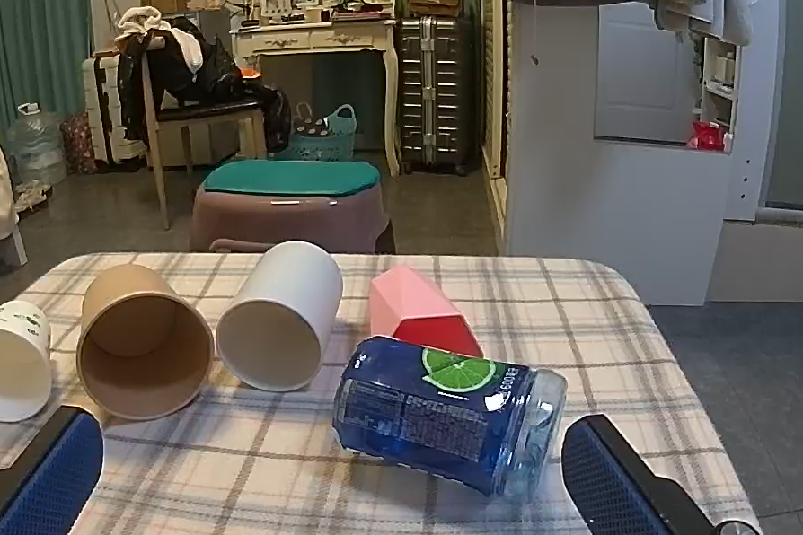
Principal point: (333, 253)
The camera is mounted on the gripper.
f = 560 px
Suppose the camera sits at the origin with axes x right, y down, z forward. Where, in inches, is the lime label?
[2.2, 3.2, 9.6]
